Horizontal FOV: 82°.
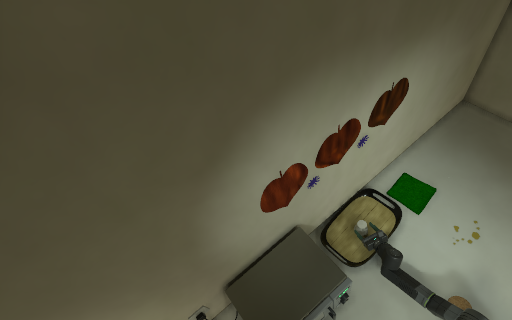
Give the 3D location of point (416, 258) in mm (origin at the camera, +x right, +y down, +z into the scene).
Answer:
(798, 490, 1464)

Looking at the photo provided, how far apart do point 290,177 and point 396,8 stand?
635 mm

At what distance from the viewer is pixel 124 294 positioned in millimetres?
901

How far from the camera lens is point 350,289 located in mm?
1334

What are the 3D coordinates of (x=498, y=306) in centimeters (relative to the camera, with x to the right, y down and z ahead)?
(106.1, 64.1, 128.9)

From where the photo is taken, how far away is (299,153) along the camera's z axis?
1042mm

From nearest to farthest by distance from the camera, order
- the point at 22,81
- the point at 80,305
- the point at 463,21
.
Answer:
1. the point at 22,81
2. the point at 80,305
3. the point at 463,21

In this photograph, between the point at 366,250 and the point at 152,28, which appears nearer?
the point at 152,28

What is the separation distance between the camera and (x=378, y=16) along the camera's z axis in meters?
0.85

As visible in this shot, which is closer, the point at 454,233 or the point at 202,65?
the point at 202,65

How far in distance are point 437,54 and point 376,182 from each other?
2.480 feet

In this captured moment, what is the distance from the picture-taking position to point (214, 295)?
1340mm

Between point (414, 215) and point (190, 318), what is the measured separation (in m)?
1.24

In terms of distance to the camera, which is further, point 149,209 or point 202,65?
point 149,209

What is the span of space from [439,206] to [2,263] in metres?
1.79

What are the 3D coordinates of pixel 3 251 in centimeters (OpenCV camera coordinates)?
(-48.7, 17.7, 56.8)

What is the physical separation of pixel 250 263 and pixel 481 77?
5.621 ft

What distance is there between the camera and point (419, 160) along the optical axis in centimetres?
175.6

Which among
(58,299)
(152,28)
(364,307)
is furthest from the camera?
(364,307)

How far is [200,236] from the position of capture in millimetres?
969

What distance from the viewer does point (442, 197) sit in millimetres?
1605

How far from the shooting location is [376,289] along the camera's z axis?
1.43 m
